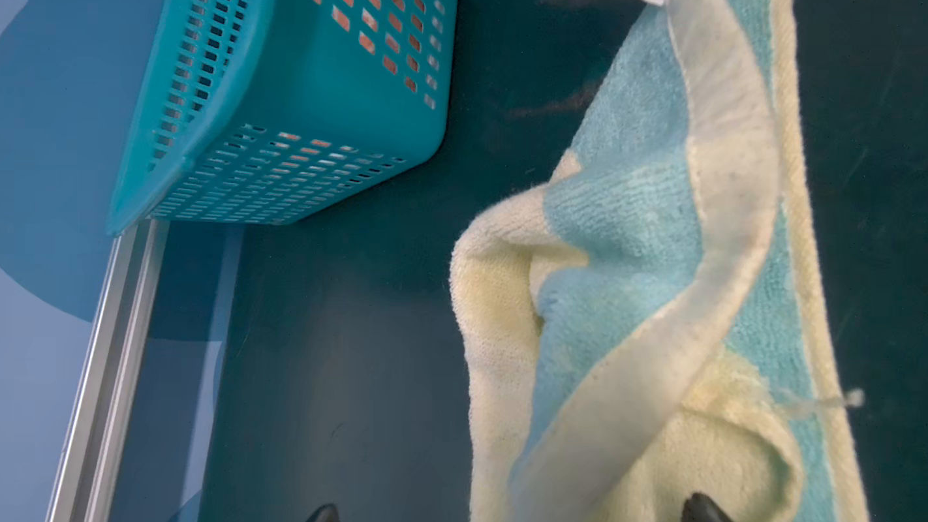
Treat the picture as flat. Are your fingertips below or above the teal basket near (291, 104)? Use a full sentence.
In the picture, the fingertips are below the teal basket near (291, 104).
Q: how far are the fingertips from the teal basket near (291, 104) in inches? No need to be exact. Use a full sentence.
The separation between the fingertips and the teal basket measures 6 inches.
